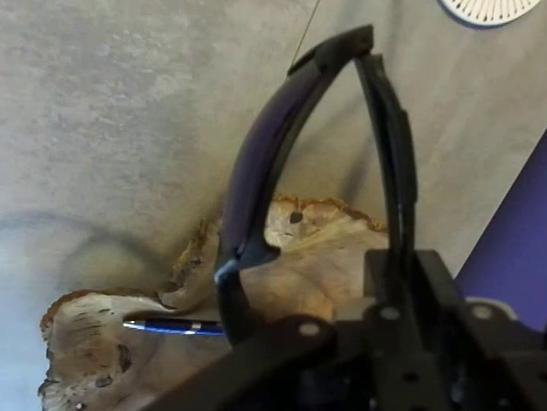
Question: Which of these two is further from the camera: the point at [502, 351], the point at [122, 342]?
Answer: point at [122, 342]

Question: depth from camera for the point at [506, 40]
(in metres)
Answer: 0.42

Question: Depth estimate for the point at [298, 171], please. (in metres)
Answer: 0.43

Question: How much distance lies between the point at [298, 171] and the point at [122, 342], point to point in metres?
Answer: 0.18

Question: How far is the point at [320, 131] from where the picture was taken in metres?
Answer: 0.42

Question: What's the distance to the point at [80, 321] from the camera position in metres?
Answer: 0.39

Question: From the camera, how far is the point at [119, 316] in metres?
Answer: 0.42

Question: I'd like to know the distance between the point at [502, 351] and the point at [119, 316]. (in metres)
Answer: 0.35

